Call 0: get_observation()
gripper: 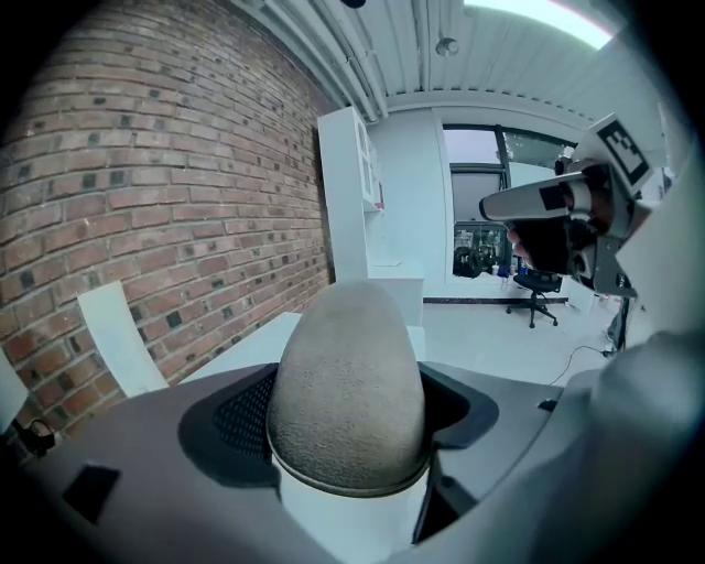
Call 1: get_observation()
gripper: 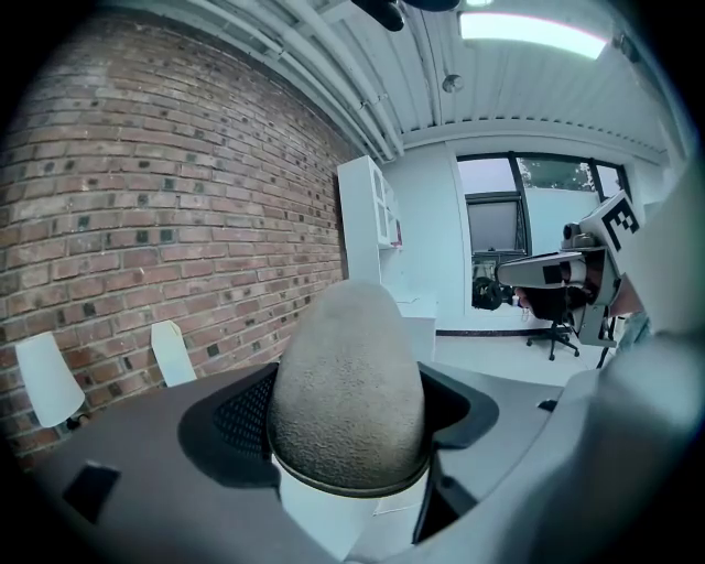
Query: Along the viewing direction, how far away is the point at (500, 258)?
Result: Its depth is about 190.1 centimeters.
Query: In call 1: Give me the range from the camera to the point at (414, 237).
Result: Approximately 210.4 centimeters.
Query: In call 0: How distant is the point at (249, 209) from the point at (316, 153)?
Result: Estimated: 76.4 centimeters.
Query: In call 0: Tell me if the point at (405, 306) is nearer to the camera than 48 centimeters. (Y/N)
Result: N
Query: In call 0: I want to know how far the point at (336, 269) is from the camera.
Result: The camera is 115.5 centimeters from the point at (336, 269).
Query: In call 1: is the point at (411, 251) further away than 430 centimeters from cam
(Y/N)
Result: N
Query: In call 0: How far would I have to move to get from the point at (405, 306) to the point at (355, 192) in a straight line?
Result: Just about 80.3 centimeters.
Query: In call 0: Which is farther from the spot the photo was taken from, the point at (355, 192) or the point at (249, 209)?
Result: Farther: the point at (355, 192)
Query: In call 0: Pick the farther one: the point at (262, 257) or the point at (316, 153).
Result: The point at (316, 153) is more distant.
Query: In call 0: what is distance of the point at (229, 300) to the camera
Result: 51.5 centimeters from the camera.
